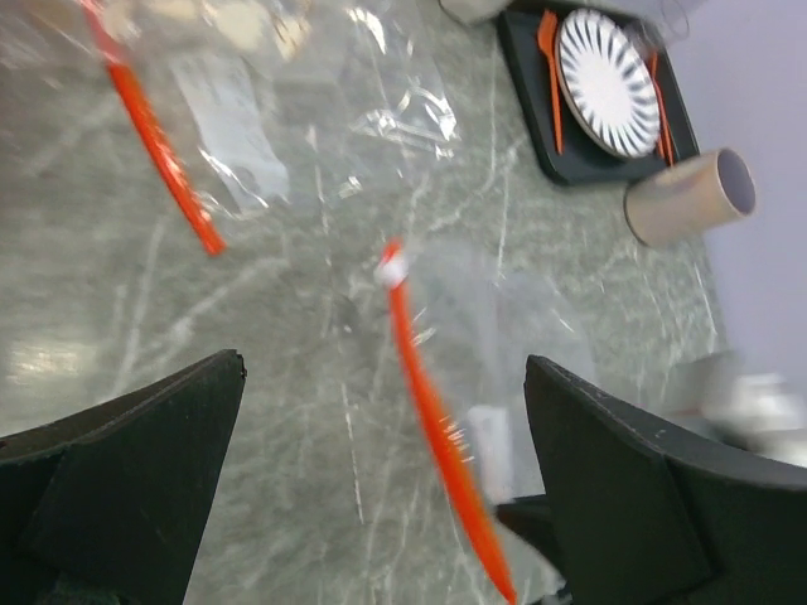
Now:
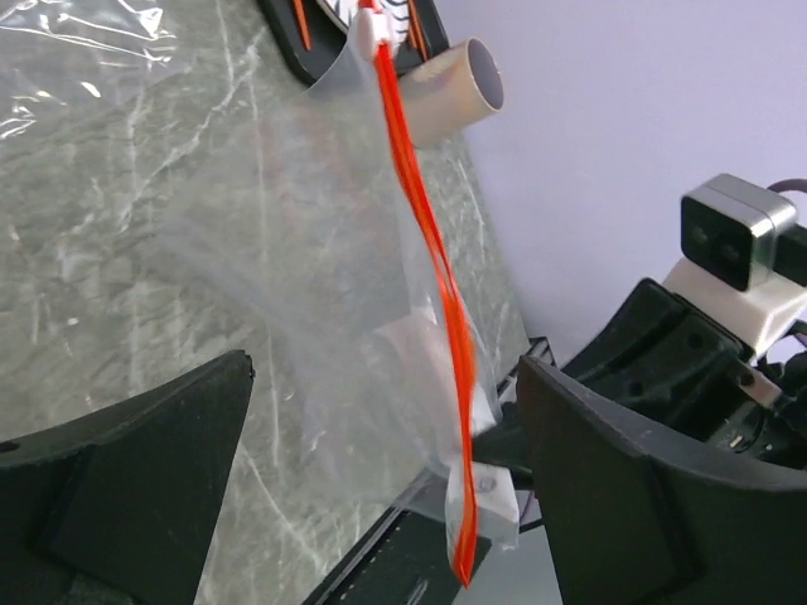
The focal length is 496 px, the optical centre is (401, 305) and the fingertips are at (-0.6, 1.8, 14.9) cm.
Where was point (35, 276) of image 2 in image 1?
[333, 292]
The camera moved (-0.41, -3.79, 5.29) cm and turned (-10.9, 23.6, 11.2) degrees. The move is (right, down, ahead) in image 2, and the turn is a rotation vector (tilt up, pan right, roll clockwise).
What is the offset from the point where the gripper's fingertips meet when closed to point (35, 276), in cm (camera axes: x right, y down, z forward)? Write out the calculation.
Same point in image 1: (333, 292)
Lens distortion: small
Without the rotation = (333, 292) rotated by (10.9, -23.6, -11.2) degrees = (82, 224)
Disparity in y = 224 - 276 = -52 px
Pixels from centre = 224 - 305 = -81 px
Depth = (focal length * move down - pixels from centre * move ahead) / disparity = (496 * (-3.79) - (-81) * 5.29) / (-52) = (-1879.84 - (-428.49)) / (-52) = -1451.35 / (-52) = 27.9 cm
Right of the camera: about -20.9 cm
Down from the camera: about -1.7 cm
Offset = (right, down, depth) - fingertips = (-20.9, -1.7, 27.9) - (-0.6, 1.8, 14.9) = (-20.3, -3.5, 13.0) cm
Would closing now pinch that exact spot? no
